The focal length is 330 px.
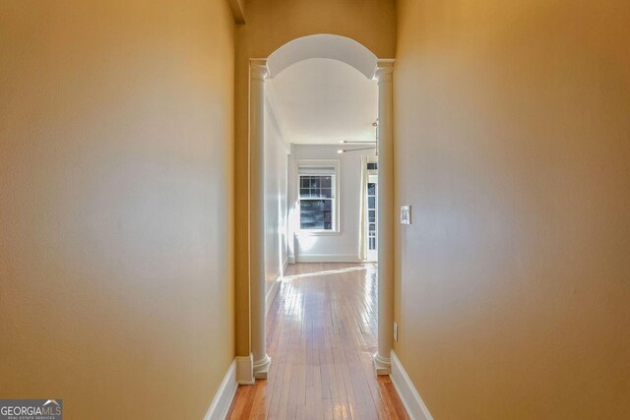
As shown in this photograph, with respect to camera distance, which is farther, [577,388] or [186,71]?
[186,71]

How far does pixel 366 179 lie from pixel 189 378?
22.1ft

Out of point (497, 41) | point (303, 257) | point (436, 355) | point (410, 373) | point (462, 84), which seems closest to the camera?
point (497, 41)

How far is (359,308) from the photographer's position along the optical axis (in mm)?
4305

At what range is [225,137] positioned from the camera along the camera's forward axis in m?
2.15

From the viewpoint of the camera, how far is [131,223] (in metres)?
1.00

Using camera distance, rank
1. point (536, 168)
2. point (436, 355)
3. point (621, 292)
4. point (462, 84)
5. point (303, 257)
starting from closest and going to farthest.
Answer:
point (621, 292)
point (536, 168)
point (462, 84)
point (436, 355)
point (303, 257)

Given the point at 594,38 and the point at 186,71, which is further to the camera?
the point at 186,71

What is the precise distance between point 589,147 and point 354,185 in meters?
7.19

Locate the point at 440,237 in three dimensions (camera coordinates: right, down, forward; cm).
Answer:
(60, 13, 160)

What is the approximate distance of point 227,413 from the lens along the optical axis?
6.68 ft

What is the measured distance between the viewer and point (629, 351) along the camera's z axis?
0.65 metres

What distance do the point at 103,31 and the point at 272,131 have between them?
4.14 m

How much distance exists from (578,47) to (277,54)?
2.09m

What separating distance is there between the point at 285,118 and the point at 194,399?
472 centimetres

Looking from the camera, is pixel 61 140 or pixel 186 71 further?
pixel 186 71

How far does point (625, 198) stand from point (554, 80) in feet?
1.18

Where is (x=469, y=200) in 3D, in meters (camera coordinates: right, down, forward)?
(0.60, -0.04, 1.30)

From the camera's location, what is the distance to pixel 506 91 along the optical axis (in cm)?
105

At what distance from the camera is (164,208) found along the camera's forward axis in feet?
4.07

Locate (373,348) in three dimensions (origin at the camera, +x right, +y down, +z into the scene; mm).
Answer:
(530, 1255, 3010)

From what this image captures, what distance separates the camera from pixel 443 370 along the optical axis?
1552 mm

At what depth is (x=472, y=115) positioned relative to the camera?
1.29 meters
